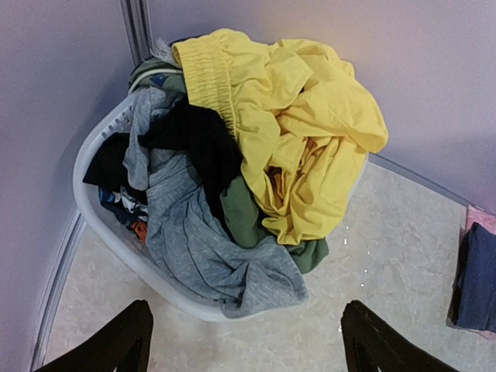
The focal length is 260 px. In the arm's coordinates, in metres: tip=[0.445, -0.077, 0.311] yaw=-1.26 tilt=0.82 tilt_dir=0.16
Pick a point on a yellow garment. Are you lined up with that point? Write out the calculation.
Yellow garment: pixel (305, 124)
Spot straight below the gripper: (220, 295)
Error right in the image: about 0.080 m
Error up in the image: about 0.168 m
Image right, in the arm's axes = (cos(yaw), sin(yaw)) = (cos(-1.26), sin(-1.26)) = (0.306, -0.952)
Image up, in the arm's axes = (-sin(yaw), cos(yaw)) = (0.952, 0.306)
Move = error right * image right + error up * image up = 0.080 * (0.306, -0.952) + 0.168 * (0.952, 0.306) = (0.184, -0.025) m
Goal = tip + move = (0.445, -0.077) + (0.184, -0.025) = (0.629, -0.102) m
Length of the move = sqrt(0.184^2 + (-0.025)^2) = 0.186 m
Lined up (within 0.02 m)? 0.186 >= 0.02, so no
